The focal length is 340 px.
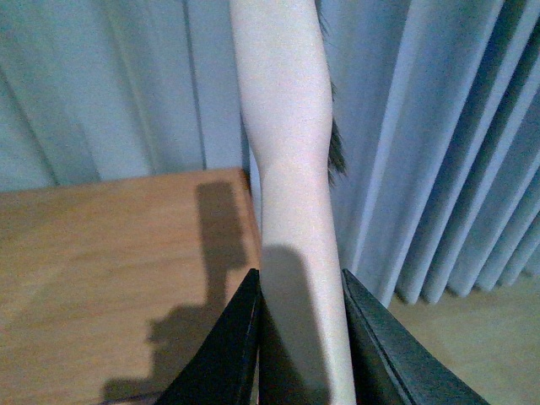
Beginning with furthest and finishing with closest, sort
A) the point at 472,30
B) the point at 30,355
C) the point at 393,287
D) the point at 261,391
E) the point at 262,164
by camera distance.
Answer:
the point at 393,287
the point at 472,30
the point at 30,355
the point at 262,164
the point at 261,391

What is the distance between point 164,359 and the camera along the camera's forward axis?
359 mm

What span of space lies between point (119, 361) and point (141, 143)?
367mm

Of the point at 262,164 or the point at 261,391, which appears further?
the point at 262,164

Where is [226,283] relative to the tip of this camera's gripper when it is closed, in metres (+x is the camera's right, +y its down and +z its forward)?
(-0.064, 0.077, 0.337)

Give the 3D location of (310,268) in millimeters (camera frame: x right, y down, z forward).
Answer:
(10, 16, 84)

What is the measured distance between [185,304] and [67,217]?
279 millimetres

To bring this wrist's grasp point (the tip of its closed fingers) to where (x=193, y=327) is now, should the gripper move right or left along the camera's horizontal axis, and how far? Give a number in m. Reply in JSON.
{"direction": "left", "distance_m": 0.096}

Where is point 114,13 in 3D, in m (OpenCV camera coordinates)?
(-0.218, -0.271, 0.466)

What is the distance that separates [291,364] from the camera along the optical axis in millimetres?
77

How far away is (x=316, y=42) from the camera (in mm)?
112

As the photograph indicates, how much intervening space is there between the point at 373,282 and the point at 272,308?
0.916 metres

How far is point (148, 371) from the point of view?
349mm

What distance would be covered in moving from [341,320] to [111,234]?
0.498 m

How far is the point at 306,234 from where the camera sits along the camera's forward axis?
0.089m

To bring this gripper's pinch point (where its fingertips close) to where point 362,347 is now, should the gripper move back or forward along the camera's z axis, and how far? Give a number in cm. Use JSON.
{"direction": "back", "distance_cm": 2.4}

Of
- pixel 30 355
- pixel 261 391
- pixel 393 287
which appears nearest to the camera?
pixel 261 391

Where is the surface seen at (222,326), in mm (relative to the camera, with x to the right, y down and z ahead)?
(-10, 26, 73)

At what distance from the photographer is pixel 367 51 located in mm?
551

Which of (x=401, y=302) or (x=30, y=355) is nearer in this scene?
(x=30, y=355)

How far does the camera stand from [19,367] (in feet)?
1.153

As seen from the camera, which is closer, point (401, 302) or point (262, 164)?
point (262, 164)

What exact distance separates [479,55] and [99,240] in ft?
2.163

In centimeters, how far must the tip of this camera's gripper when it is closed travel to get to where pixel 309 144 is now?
4.1

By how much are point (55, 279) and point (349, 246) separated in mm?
581

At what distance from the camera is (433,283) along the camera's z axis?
3.039ft

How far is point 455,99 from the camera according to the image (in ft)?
1.897
